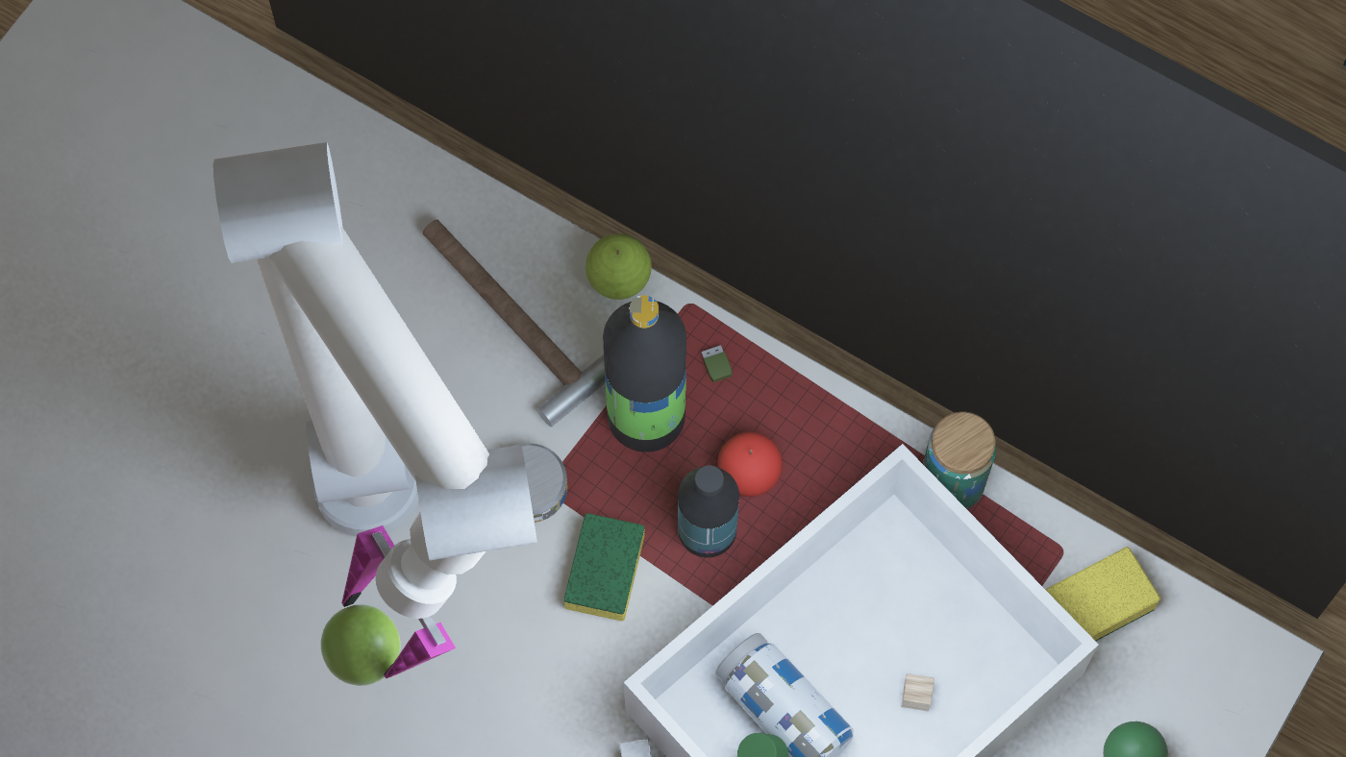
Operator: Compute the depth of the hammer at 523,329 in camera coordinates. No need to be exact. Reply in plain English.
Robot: Close to 313 cm.
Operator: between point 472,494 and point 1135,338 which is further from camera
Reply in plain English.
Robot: Point 1135,338 is the more distant one.
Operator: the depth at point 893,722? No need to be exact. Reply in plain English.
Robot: 298 cm or so.
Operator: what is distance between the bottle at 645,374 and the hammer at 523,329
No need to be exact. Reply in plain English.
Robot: roughly 29 cm
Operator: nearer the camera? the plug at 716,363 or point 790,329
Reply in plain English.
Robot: Going with the plug at 716,363.
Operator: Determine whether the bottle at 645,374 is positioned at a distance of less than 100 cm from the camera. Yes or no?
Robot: No.
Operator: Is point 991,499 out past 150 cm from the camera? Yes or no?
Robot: Yes.
